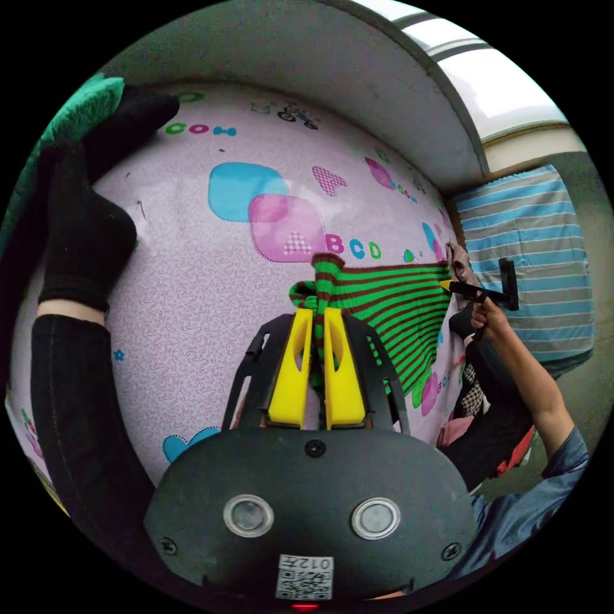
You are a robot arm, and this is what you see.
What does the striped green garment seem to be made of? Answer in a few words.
Soft knitted fabric
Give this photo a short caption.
Handling striped clothing on a patterned sheet
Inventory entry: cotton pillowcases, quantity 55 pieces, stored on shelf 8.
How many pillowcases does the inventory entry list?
The entry lists 55 pieces.
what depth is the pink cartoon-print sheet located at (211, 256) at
Approx. 177 millimeters.
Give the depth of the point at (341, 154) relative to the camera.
Approx. 318 millimeters.
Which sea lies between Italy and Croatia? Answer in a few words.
The Adriatic Sea
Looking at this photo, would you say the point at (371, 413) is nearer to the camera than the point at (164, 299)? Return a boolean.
True
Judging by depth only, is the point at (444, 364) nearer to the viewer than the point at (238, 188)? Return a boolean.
False
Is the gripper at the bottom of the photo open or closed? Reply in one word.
Closed
